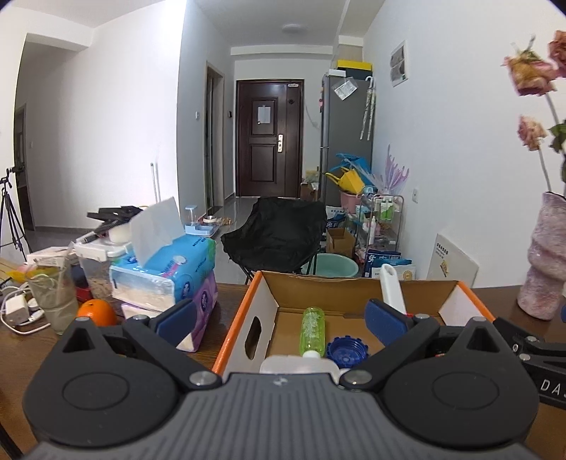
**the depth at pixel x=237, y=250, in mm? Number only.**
1462

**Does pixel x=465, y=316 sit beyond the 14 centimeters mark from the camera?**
yep

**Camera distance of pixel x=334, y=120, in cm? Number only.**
259.8

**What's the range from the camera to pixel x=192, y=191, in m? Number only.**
2.864

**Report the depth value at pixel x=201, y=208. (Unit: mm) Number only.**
3198

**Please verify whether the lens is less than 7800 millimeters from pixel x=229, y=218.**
yep

